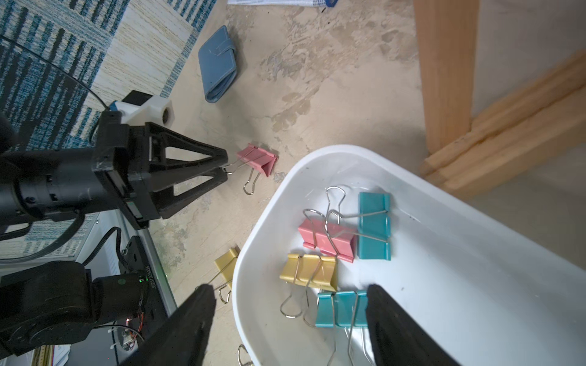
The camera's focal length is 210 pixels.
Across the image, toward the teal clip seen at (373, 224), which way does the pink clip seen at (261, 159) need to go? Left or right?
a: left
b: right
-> b
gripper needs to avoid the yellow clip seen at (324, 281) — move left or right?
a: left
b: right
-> a
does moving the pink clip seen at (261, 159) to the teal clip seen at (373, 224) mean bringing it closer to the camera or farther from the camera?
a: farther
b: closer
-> b
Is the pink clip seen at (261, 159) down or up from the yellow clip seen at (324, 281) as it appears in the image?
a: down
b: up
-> b
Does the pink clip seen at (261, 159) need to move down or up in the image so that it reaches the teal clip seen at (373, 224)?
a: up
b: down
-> b
